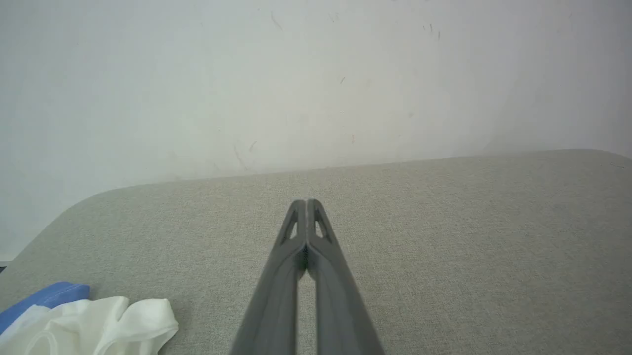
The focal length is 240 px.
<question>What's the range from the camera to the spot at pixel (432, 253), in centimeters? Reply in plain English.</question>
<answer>About 25.7 cm from the camera.</answer>
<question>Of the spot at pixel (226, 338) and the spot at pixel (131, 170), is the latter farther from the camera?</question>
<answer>yes</answer>
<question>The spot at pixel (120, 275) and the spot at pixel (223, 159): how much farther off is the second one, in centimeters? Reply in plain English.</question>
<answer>Looks like 31.0 cm.</answer>
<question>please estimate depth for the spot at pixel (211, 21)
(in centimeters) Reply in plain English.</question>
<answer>Around 41.6 cm.</answer>
